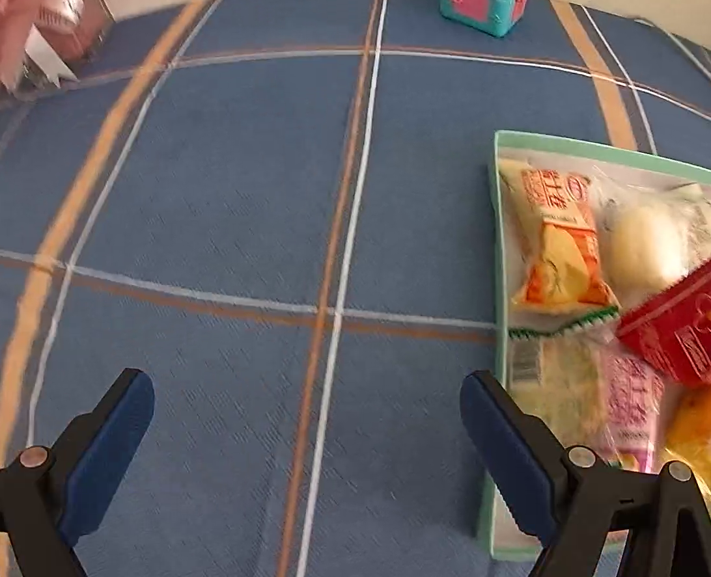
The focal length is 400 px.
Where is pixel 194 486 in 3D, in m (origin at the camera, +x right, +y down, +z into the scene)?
(-0.083, 0.109, 0.185)

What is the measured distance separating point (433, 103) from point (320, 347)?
0.19m

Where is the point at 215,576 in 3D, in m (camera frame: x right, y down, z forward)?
(-0.068, 0.157, 0.164)

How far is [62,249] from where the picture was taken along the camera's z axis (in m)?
0.25

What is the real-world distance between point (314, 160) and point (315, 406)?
0.16 m

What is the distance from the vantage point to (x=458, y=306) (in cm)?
21.4

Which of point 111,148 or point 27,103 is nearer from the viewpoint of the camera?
point 111,148

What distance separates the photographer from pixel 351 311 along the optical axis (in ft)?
0.71

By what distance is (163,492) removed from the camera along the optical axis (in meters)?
0.18

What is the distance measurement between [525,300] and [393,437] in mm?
93

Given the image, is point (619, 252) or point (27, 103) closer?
point (619, 252)

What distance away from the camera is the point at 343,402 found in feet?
0.66

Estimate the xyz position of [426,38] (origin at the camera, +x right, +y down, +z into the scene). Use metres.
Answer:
(0.069, -0.217, 0.299)

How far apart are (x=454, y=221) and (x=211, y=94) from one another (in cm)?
22.4

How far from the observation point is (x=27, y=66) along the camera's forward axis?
0.29 metres

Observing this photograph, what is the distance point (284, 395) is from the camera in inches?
8.00

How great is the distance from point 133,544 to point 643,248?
0.33 meters

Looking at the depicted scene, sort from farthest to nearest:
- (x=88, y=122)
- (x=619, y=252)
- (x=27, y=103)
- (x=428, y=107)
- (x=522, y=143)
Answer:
(x=27, y=103) > (x=88, y=122) > (x=428, y=107) > (x=522, y=143) > (x=619, y=252)

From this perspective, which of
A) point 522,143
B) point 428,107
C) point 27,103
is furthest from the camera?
point 27,103

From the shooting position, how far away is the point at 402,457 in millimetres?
188

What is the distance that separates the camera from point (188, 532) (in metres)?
0.17

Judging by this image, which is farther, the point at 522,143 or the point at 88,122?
the point at 88,122

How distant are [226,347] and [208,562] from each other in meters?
0.12
